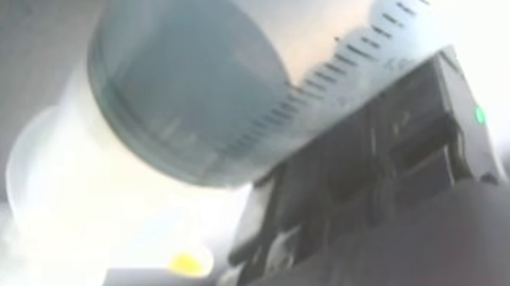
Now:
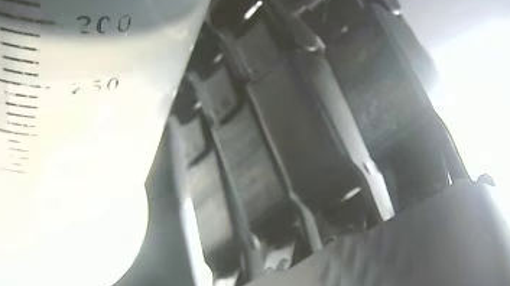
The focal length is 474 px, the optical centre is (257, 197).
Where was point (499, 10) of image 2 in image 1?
out of view
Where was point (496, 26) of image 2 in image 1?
out of view
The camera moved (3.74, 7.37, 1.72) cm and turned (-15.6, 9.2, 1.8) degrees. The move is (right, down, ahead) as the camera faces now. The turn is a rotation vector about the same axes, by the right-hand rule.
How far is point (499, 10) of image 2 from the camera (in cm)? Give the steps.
In image 1: out of view, so can't triangulate
Depth by eye: about 34.0 cm
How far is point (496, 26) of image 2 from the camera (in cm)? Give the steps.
In image 1: out of view, so can't triangulate
Depth by eye: about 34.2 cm
